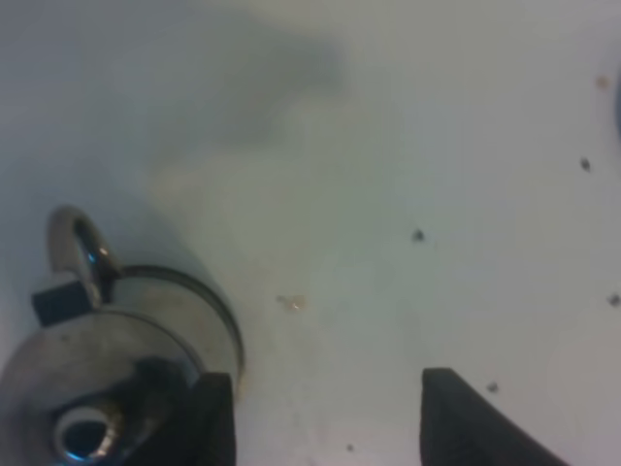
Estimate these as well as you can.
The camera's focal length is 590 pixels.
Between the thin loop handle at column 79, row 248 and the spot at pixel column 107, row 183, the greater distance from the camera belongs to the spot at pixel column 107, row 183.
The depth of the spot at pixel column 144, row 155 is 28 cm.
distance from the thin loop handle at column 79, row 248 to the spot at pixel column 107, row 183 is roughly 7 cm
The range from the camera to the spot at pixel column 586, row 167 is 30 cm.
